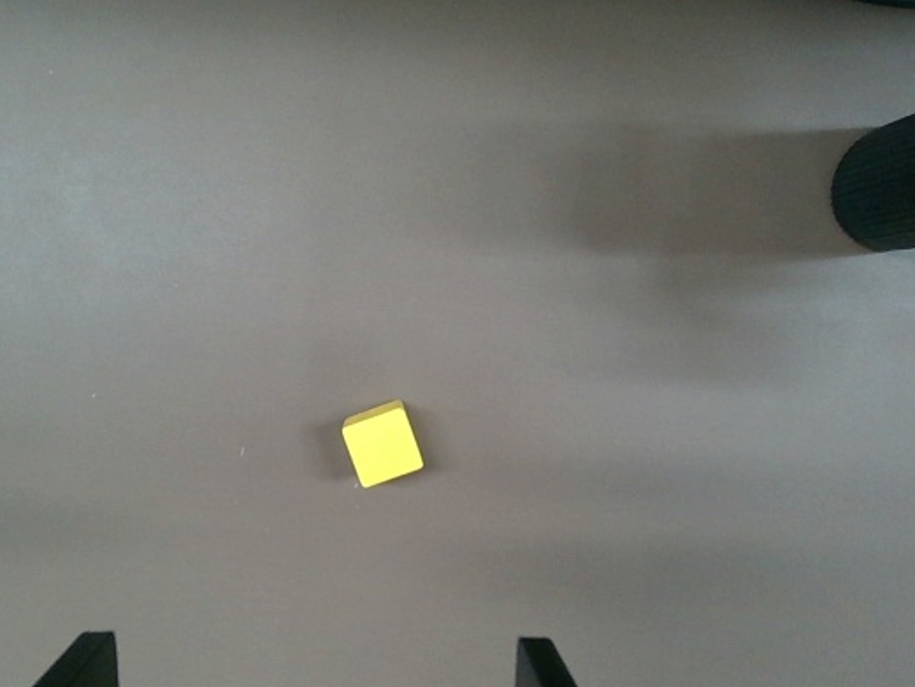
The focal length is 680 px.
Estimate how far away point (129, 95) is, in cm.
52.6
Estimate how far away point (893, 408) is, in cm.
54.7
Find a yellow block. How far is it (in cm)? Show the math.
Pixel: (381, 443)
Opposite edges: (370, 410), (393, 478)
Size in the image = sqrt((393 - 370)**2 + (478 - 410)**2) = 72 px
Actual size ~ 5.4 cm
Distance = focal length * actual size / size in the image = 680 * 5.4 / 72 = 51.0 cm
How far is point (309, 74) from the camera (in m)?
0.521
